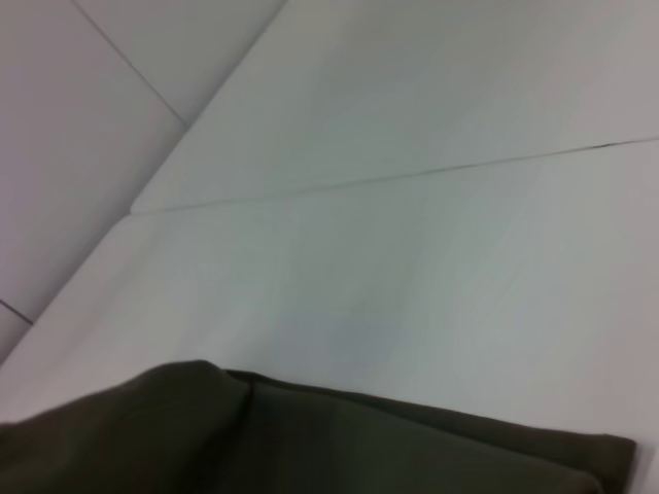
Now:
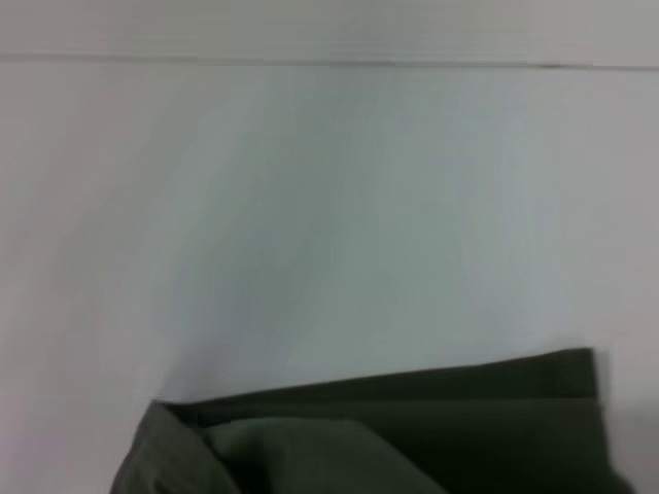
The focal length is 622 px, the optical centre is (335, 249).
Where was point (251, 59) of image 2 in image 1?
[367, 175]
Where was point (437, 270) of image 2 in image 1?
[503, 307]
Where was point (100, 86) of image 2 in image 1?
[256, 211]
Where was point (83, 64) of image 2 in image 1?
[247, 198]
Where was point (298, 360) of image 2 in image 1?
[382, 391]
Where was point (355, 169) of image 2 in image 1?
[440, 240]
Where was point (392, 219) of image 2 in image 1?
[468, 273]
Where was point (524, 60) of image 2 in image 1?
[584, 141]
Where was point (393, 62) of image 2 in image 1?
[477, 160]
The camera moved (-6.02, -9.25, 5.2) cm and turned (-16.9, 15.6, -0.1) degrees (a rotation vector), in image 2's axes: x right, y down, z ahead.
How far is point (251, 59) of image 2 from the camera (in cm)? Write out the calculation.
In image 1: (367, 175)
Lens distortion: small
Without the rotation = (367, 175) rotated by (16.9, -15.6, 0.1) degrees = (190, -30)
Disparity in y = -30 − 59 = -89 px
Pixels from centre = -30 − 249 = -279 px
Depth = (focal length × move down − pixels from centre × move ahead) / disparity = (622 × (-9.25) − (-279) × 5.2) / (-89) = (-5753.5 − (-1450.8)) / (-89) = -4302.7 / (-89) = 48.3 cm
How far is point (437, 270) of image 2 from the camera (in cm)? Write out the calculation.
In image 1: (503, 307)
Lens distortion: small
Without the rotation = (503, 307) rotated by (16.9, -15.6, 0.1) degrees = (330, 122)
Disparity in y = 122 − 270 = -148 px
Pixels from centre = 122 − 249 = -127 px
Depth = (focal length × move down − pixels from centre × move ahead) / disparity = (622 × (-9.25) − (-127) × 5.2) / (-148) = (-5753.5 − (-660.4)) / (-148) = -5093.1 / (-148) = 34.4 cm
